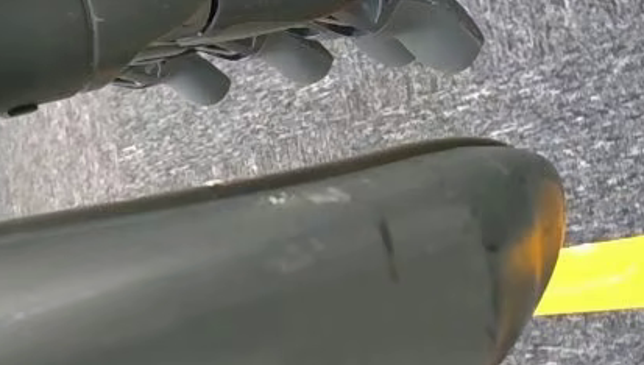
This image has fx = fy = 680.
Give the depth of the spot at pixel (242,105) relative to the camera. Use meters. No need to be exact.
0.87

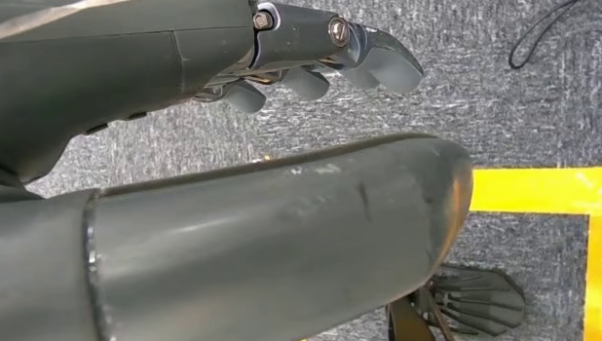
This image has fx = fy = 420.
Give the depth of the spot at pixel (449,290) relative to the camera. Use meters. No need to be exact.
0.61

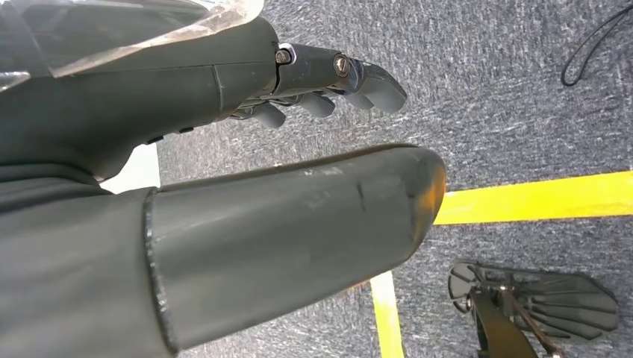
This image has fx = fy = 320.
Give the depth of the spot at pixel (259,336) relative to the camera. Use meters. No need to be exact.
1.02

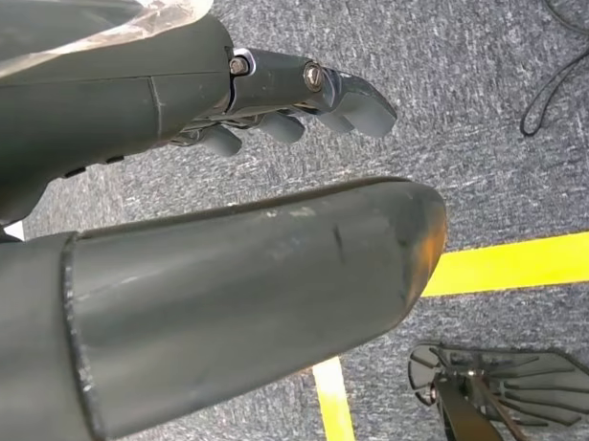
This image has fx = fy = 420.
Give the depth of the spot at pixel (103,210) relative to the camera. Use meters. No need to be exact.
1.09

